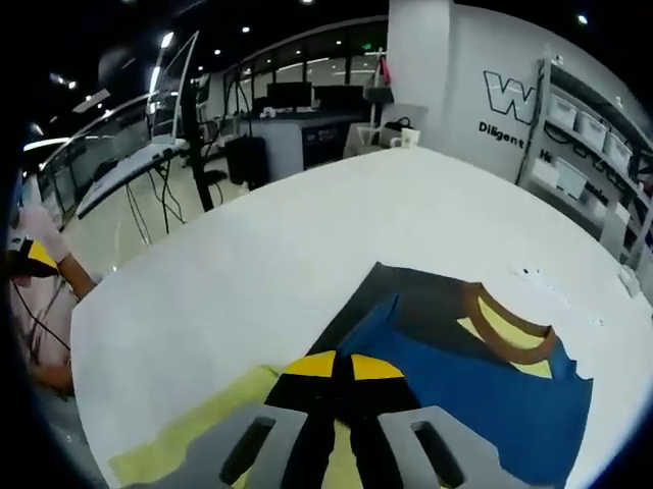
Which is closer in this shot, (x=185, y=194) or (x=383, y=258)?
(x=383, y=258)

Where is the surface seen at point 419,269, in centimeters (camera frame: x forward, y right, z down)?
(23.7, 9.4, 1.8)

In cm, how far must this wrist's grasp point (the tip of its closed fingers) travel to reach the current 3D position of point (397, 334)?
5.9

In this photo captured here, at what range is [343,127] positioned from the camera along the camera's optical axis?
192.5cm

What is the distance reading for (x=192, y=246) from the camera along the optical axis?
0.845 feet

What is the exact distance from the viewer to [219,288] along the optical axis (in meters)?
0.205

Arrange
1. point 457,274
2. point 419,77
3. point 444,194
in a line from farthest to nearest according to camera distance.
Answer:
1. point 419,77
2. point 444,194
3. point 457,274

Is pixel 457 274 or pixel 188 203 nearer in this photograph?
pixel 457 274

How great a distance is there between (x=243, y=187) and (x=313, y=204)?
2158 mm

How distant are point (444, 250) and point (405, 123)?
6.301 feet

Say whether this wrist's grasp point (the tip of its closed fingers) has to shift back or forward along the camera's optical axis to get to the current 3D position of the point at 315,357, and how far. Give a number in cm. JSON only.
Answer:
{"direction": "back", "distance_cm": 2.9}

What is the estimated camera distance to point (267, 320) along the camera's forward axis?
0.597ft

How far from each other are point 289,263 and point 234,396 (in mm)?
154

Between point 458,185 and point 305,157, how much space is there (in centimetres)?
165.9

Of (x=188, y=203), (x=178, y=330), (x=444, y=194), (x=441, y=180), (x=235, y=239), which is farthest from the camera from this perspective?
(x=188, y=203)

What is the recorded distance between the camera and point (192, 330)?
163 mm

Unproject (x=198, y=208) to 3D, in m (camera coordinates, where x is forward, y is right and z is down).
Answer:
(1.916, -1.496, -0.493)

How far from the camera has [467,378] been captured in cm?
13.4

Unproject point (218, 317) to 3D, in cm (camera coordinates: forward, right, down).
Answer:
(17.9, -11.5, 6.1)

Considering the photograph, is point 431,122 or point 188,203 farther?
point 188,203

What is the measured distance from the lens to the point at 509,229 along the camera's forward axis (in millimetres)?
326

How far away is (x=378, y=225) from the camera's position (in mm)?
303

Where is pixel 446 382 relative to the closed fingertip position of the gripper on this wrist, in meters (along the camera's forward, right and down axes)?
(0.006, 0.074, 0.047)

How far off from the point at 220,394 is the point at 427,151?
0.922 m

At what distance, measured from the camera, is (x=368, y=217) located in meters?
0.319

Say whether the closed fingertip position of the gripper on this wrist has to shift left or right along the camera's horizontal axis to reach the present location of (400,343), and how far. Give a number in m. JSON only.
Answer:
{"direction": "right", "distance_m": 0.040}

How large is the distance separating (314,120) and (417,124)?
93.2cm
